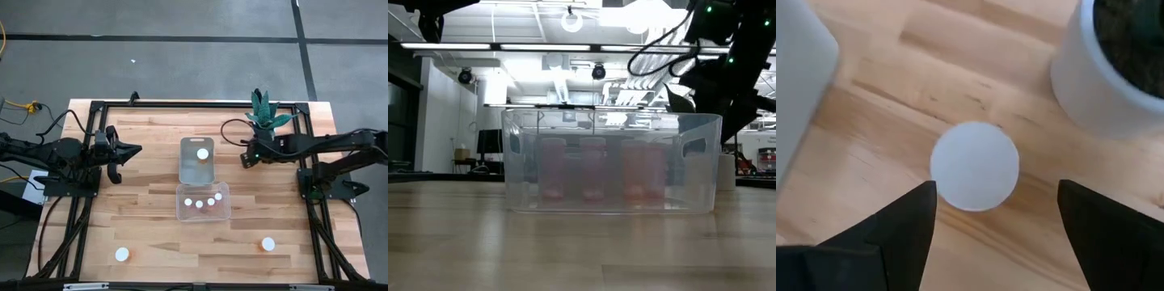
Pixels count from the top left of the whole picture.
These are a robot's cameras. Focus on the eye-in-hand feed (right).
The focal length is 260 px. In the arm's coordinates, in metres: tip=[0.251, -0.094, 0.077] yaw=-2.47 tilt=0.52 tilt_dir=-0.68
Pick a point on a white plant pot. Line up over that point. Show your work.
White plant pot: pixel (1133, 81)
Spot straight below the gripper: (1005, 188)
Gap right in the picture ≈ 0.068 m
Gap up in the picture ≈ 0.056 m
Picture right, in the arm's axes = (cos(yaw), sin(yaw)) = (cos(-2.47), sin(-2.47)) = (-0.783, -0.622)
Picture up, in the arm's axes = (-sin(yaw), cos(yaw)) = (0.622, -0.783)
Move = gap right × picture right + gap up × picture up = 0.068 × (-0.783, -0.622) + 0.056 × (0.622, -0.783) = (-0.018, -0.086) m
Target = tip + move = (0.251, -0.094) + (-0.018, -0.086) = (0.233, -0.180) m
Length of the move = √((-0.018)² + (-0.086)²) = 0.088 m
Lined up already (within 0.02 m)? 0.088 ≥ 0.02, so no
